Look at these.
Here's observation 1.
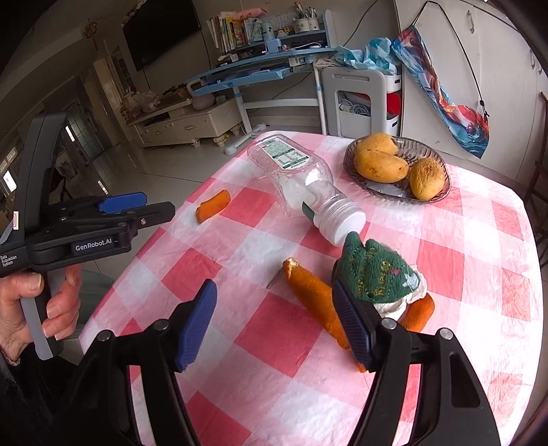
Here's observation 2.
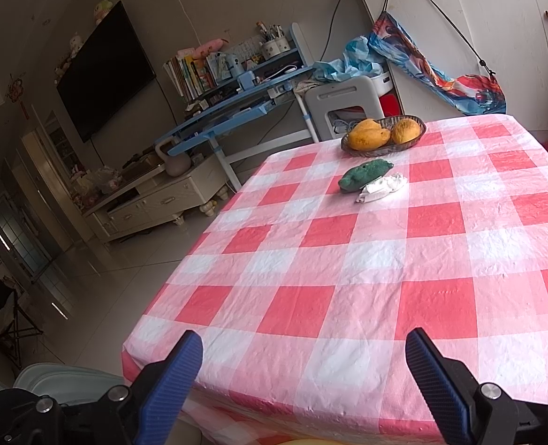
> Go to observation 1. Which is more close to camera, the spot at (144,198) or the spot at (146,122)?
Should be the spot at (144,198).
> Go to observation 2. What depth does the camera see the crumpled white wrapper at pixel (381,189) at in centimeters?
Estimated at 31.2 cm.
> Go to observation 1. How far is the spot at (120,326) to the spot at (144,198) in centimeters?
Approximately 15.1 cm.
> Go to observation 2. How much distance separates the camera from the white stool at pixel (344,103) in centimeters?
120.1 cm or so.
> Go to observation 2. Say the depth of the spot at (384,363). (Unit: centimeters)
About 15.5 cm.
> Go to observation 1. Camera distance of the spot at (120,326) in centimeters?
The depth is 17.3 cm.
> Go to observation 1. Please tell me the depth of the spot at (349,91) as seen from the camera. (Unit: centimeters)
It's about 82.0 cm away.
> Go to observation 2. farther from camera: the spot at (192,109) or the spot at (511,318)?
That would be the spot at (192,109).
